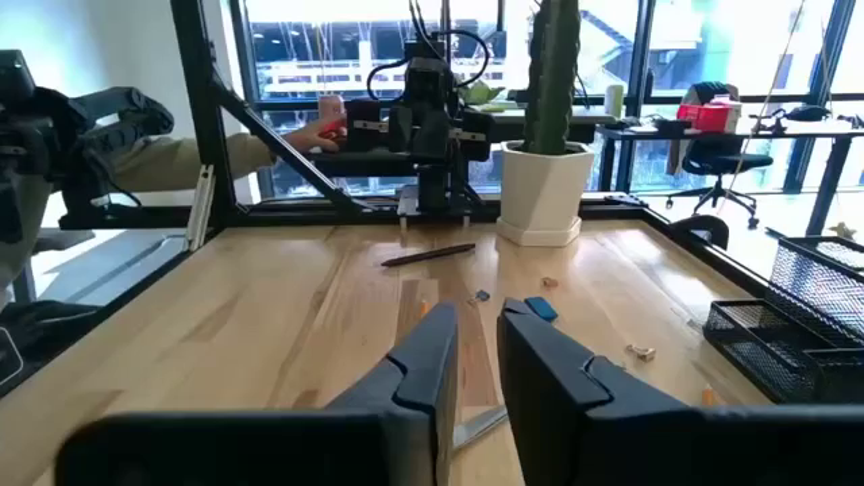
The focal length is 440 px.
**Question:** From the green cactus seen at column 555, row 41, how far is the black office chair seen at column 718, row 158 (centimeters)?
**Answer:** 299.2

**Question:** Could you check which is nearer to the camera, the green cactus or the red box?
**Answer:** green cactus

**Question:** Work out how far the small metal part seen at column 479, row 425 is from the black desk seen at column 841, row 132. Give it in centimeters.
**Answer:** 327.9

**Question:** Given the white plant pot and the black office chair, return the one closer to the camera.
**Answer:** white plant pot

